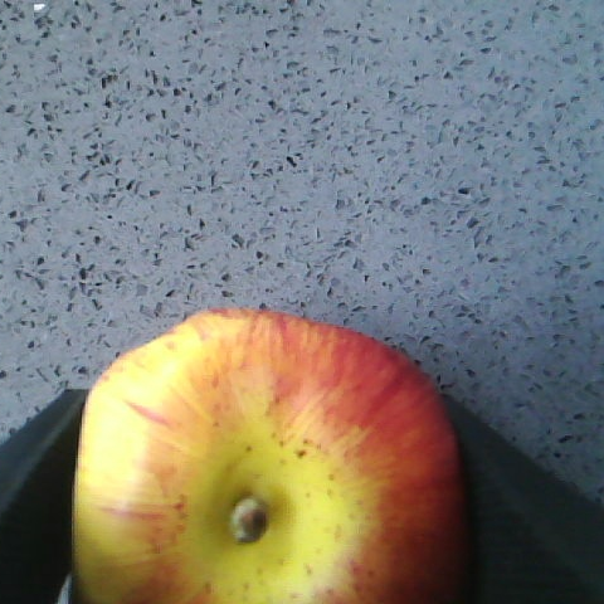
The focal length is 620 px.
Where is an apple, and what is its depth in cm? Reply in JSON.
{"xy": [269, 459], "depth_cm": 8.7}
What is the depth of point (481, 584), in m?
0.086
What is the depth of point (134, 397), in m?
0.090
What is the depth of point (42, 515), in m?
0.089
